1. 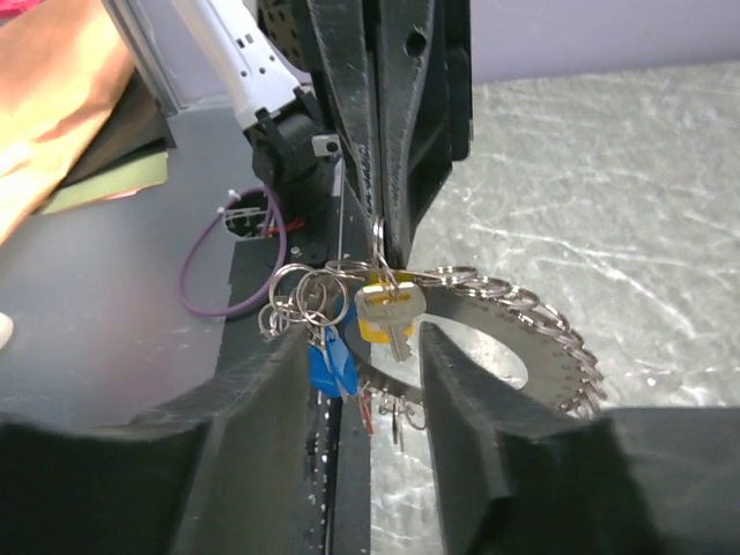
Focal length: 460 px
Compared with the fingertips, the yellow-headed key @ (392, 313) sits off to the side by 10 mm right.
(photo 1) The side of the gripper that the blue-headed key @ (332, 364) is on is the left.
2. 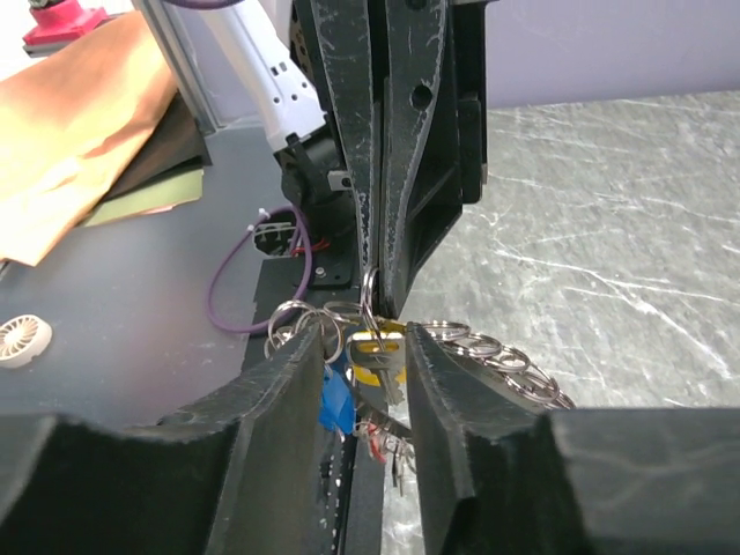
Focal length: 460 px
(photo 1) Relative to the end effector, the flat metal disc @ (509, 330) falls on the right.
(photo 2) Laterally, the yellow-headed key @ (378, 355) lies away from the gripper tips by 5 mm right.
